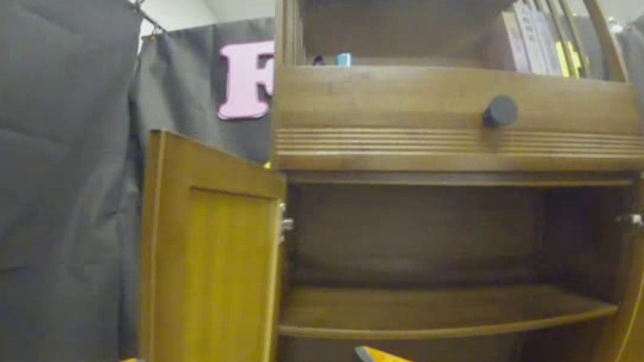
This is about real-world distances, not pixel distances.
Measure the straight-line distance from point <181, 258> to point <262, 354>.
333 mm.
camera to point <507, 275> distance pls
895 mm.
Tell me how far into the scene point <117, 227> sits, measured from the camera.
1211 mm.
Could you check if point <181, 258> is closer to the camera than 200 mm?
No.
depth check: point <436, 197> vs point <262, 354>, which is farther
Point <436, 197>.
